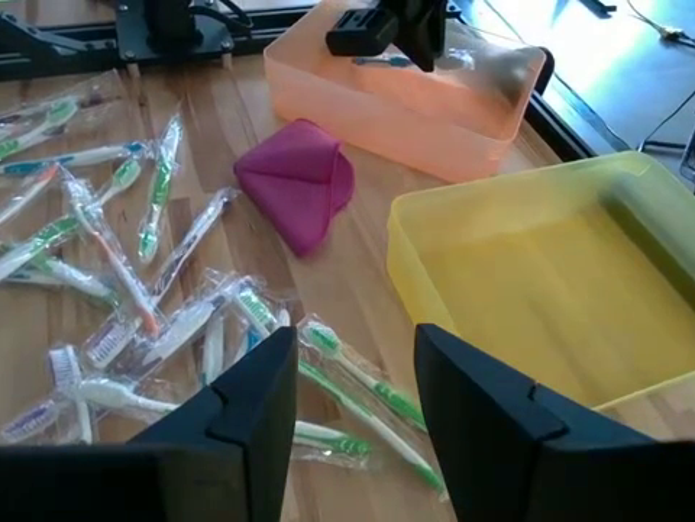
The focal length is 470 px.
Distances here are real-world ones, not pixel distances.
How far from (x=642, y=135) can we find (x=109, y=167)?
7.542 ft

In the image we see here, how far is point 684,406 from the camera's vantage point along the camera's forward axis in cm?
34.9

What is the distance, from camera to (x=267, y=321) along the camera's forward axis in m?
0.332

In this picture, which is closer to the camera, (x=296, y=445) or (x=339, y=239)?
(x=296, y=445)

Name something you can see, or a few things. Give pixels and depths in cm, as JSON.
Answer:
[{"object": "toothbrushes", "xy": [64, 231], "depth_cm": 36.0}]

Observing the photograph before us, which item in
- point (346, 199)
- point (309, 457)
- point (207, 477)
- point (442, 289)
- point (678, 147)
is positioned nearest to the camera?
point (207, 477)

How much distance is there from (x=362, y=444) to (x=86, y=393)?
0.577ft

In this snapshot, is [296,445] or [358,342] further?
[358,342]

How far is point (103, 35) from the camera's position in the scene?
0.530 m

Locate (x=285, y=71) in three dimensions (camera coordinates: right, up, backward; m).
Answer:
(-0.060, 0.181, -0.444)

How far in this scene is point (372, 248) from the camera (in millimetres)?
404

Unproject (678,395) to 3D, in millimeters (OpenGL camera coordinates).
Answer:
(241, -98, -354)

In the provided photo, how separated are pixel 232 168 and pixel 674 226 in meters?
0.394

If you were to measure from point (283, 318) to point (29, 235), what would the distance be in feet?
0.716

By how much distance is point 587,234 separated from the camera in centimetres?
44.0

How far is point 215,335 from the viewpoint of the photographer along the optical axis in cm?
32.5

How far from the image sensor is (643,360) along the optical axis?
1.195 feet

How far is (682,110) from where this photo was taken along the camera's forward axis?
221.4 centimetres
